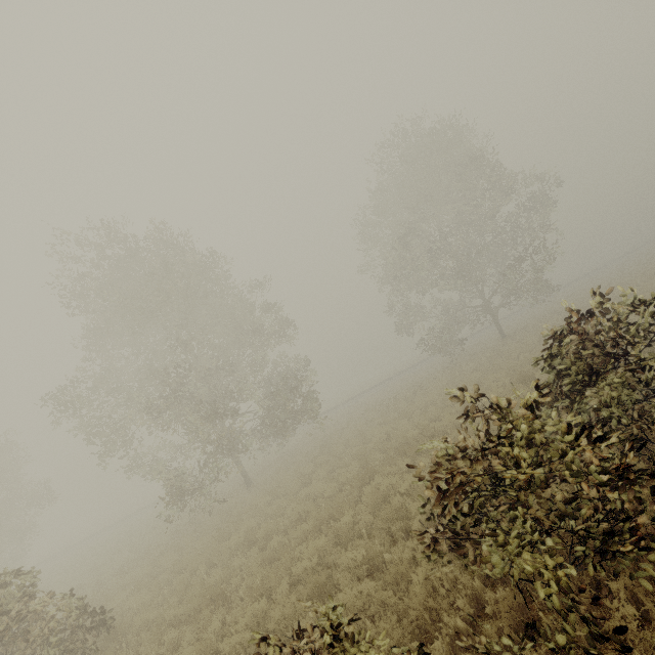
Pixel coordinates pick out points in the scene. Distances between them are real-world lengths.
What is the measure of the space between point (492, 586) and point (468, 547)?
1.90 meters

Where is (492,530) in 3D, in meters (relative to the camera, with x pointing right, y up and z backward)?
(1.90, -2.33, -3.76)

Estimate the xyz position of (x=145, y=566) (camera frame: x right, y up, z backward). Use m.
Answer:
(-7.35, -9.66, -13.24)

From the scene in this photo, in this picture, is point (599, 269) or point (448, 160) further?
point (599, 269)

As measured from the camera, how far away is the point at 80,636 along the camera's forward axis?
27.4 feet

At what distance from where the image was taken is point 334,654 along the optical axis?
9.00 ft

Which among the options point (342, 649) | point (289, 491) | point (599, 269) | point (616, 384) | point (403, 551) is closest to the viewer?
point (342, 649)

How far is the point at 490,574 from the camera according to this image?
191 inches

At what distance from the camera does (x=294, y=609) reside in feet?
19.7

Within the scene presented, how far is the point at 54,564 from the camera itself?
29906mm

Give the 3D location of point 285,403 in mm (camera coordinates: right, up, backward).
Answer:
(-2525, -4533, -19469)

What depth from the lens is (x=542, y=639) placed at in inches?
156

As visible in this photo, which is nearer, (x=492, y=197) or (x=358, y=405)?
(x=492, y=197)

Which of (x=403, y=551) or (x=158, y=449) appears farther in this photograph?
(x=158, y=449)

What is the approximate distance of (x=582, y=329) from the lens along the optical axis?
5176mm

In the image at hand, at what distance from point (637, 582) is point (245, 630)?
6.48 m

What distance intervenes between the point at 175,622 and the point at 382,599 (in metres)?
6.43

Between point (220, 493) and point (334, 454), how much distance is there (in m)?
9.76

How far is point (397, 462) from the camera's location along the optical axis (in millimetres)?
11344

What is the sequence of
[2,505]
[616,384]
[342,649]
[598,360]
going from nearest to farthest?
[342,649] < [616,384] < [598,360] < [2,505]
